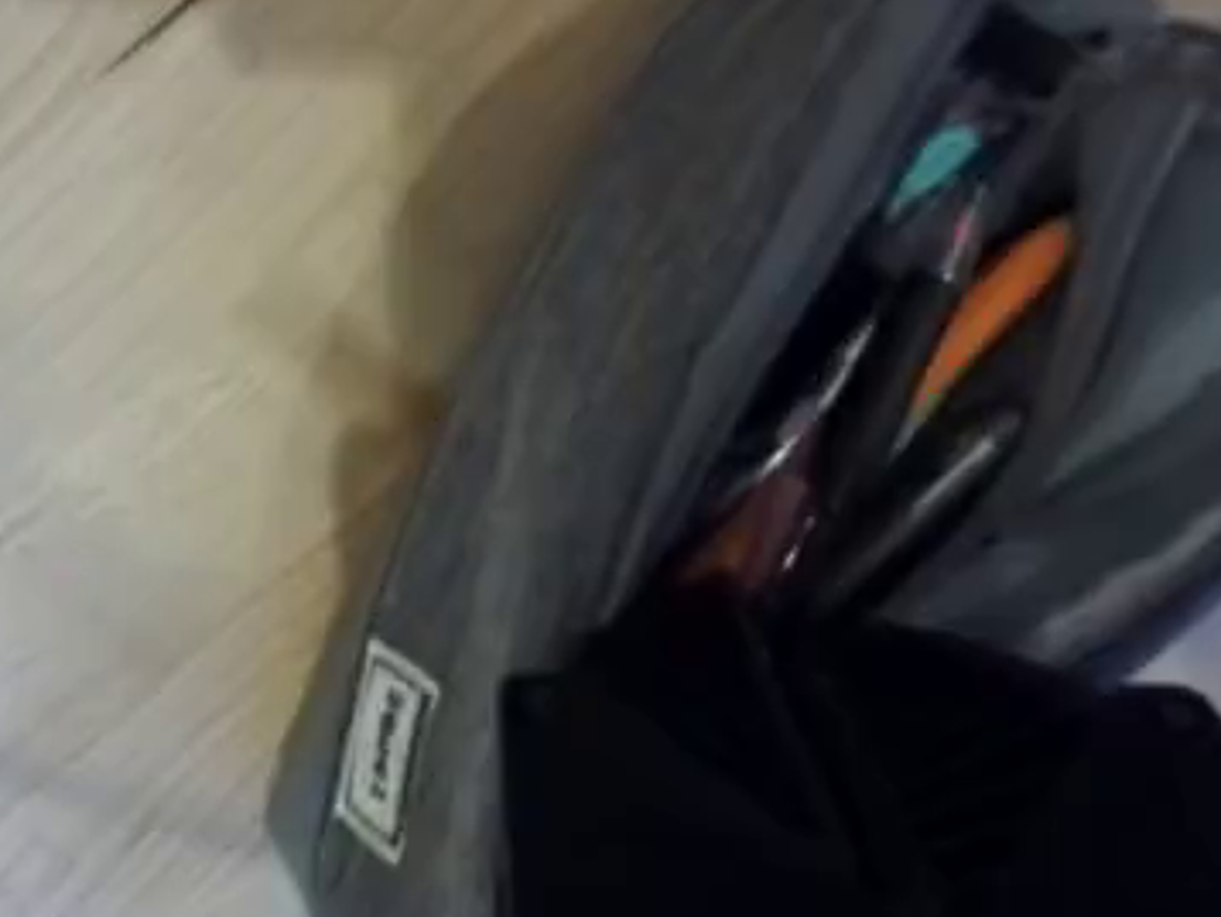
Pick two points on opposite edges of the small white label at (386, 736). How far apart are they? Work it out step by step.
Real size ≈ 3.7 cm
Edges: (362, 843), (404, 659)
Size in the image = √((404 - 362)² + (843 - 659)²) = 189 px
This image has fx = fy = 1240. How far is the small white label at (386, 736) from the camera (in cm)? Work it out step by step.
Distance from the camera = focal length × real size / size in the image = 1240 × 3.7 / 189 = 24.3 cm
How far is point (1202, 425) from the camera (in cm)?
19.9
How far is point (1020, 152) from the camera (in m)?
0.22
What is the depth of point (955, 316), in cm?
21.6
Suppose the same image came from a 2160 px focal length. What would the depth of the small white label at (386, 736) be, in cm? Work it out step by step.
Distance from the camera = focal length × real size / size in the image = 2160 × 3.7 / 189 = 42.3 cm
